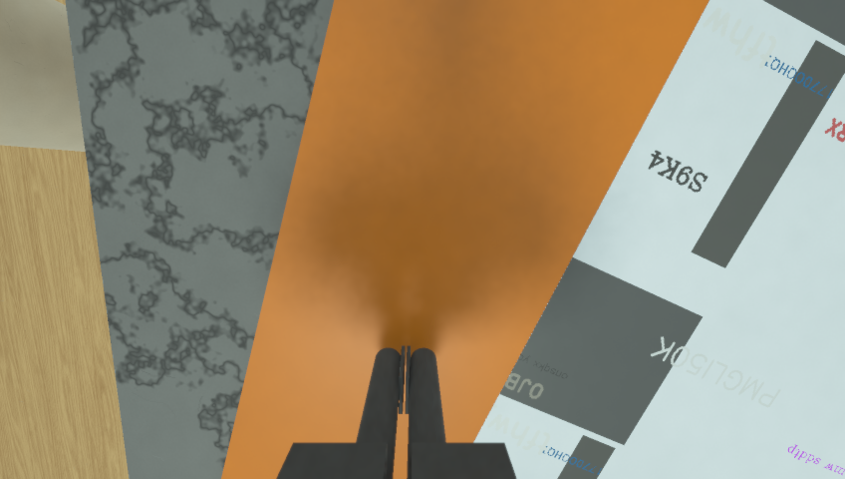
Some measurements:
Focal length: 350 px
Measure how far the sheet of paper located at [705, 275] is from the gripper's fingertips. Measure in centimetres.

11.3 cm

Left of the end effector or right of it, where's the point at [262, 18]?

left

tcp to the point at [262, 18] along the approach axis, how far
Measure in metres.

0.006 m

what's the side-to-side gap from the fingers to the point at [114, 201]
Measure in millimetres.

left 100 mm

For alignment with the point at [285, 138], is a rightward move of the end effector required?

nope

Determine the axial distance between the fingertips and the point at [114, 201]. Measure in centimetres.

0.7 cm

